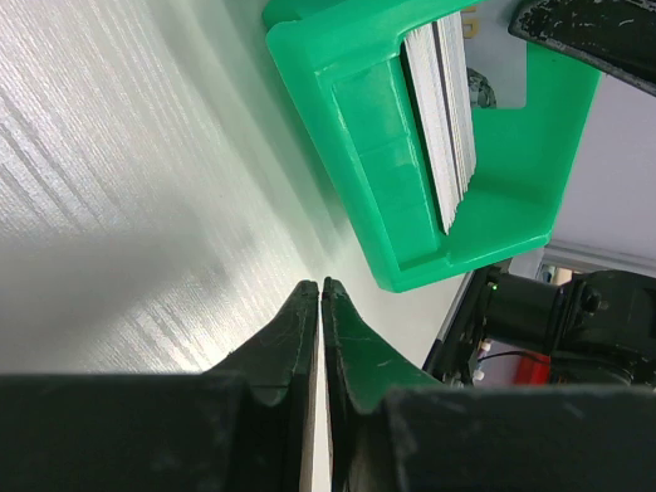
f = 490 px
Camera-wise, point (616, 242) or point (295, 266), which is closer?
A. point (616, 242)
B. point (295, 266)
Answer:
B.
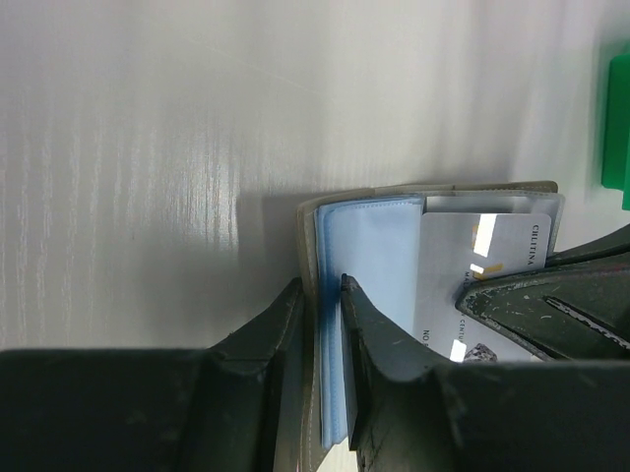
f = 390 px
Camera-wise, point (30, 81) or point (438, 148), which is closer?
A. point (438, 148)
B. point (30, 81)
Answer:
B.
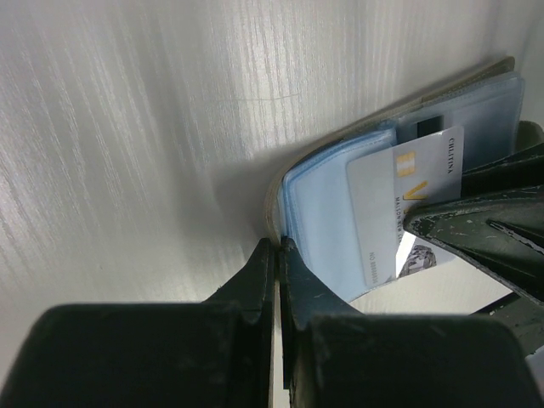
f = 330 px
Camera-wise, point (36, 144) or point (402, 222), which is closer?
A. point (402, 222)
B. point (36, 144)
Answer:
B.
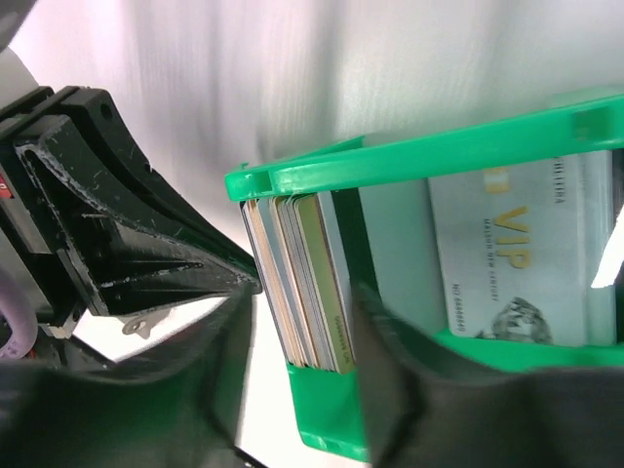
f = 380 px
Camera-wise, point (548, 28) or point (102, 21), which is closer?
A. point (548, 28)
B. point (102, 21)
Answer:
A.
